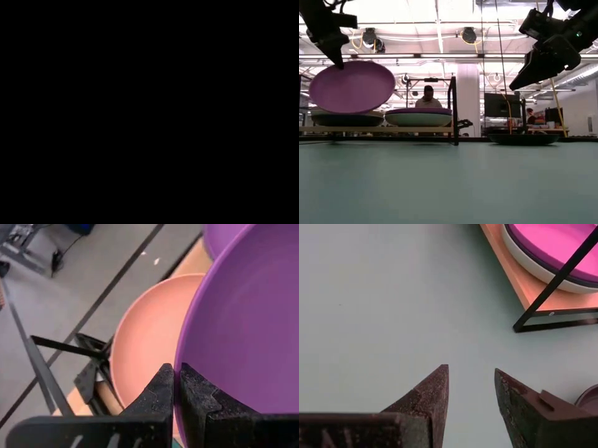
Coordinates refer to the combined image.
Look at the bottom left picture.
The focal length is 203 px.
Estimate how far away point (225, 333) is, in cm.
11.8
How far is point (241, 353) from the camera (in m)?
0.124
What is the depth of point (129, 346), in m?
0.297
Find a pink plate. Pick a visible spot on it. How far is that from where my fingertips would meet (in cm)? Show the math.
Where the fingertips would meet: pixel (179, 373), depth ~ 11.0 cm
Pink plate: pixel (147, 342), depth ~ 30.3 cm
Ahead = object depth - fingertip depth = 30.3 - 11.0 = 19.3 cm
Right of the fingertips ~ -3.0 cm
Down from the fingertips ~ -1.2 cm
Straight-line distance = sqrt(ahead**2 + right**2 + down**2) = sqrt(19.3**2 + (-3.0)**2 + (-1.2)**2) = 19.6 cm
